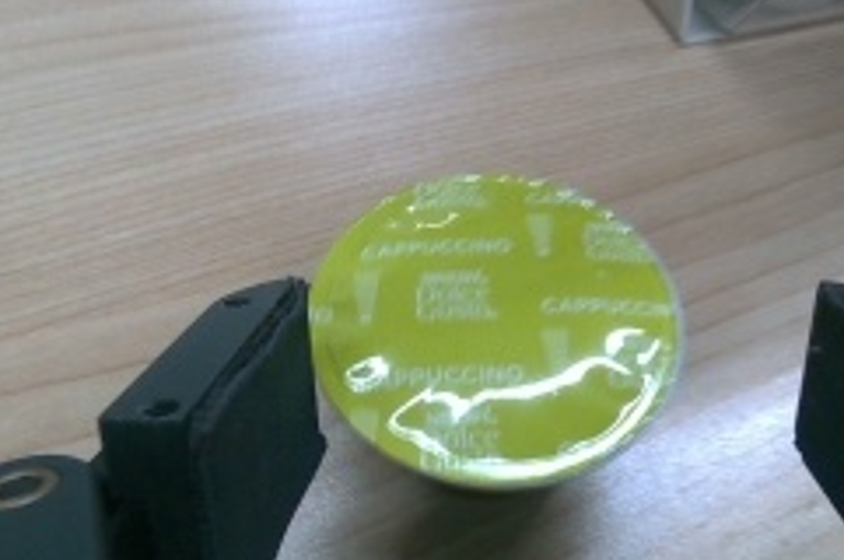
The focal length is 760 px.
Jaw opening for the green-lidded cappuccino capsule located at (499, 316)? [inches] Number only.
2.0
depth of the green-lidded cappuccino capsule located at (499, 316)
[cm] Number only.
10.7
